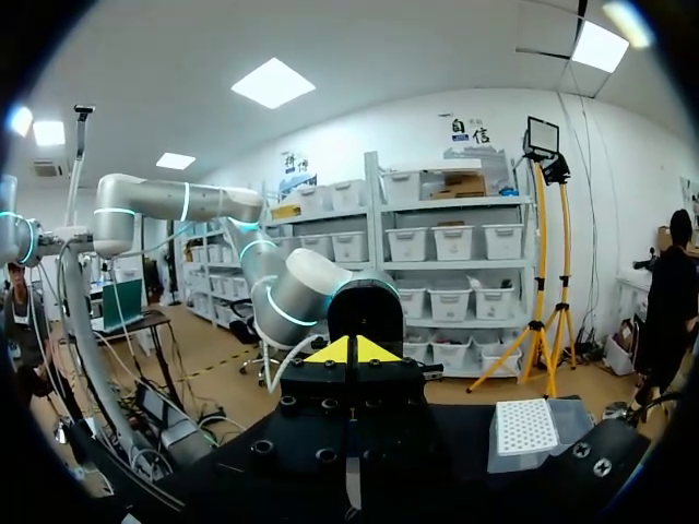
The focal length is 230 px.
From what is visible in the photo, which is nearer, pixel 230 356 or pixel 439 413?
pixel 439 413

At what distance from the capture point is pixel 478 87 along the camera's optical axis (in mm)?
1594

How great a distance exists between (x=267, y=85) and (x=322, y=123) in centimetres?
94.3

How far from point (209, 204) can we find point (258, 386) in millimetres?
1632

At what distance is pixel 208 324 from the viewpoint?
2931 mm

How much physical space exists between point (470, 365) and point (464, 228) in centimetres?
104.4

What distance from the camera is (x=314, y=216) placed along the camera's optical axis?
189.7 cm

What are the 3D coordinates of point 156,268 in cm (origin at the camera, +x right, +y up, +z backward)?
(-488.0, -31.9, -413.4)

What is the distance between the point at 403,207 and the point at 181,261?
406.0cm

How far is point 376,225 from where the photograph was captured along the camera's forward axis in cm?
165.8

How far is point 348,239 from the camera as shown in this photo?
1767mm

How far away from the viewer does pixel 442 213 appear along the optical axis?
182.3 cm

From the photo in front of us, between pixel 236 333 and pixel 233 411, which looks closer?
pixel 233 411

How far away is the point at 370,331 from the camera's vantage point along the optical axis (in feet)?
0.638

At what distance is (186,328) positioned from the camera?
2.695 m

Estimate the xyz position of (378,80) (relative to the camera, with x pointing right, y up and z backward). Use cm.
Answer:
(22.8, 165.1, -171.0)

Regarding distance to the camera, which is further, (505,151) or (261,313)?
(505,151)
